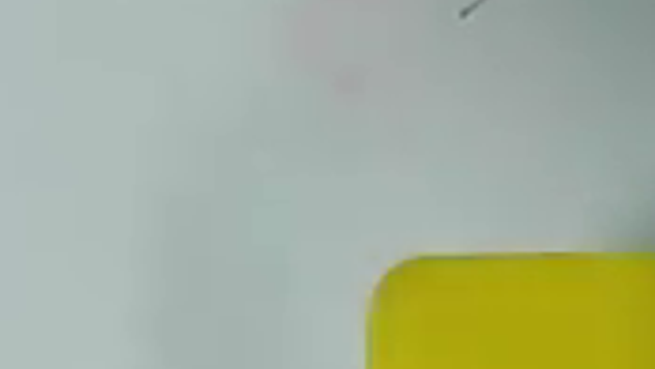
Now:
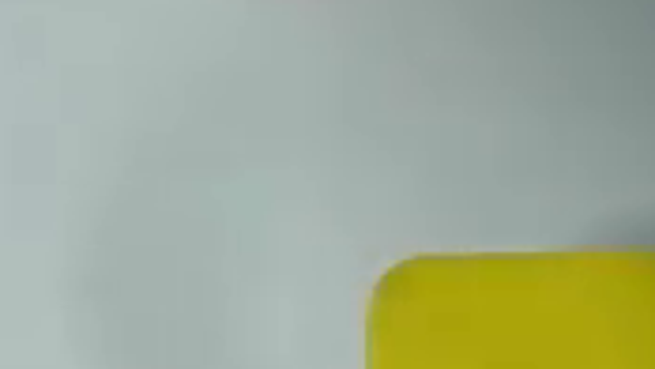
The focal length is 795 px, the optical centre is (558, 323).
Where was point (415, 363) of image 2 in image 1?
moved
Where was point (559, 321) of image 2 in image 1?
moved
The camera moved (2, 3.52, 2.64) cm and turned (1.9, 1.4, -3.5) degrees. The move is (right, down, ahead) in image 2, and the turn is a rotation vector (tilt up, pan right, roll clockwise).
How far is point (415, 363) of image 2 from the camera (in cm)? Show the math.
Match in image 1: it moved, so can't triangulate
Estimated depth ~ 9.6 cm
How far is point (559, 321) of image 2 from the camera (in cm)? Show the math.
Match in image 1: it moved, so can't triangulate
Estimated depth ~ 9.8 cm
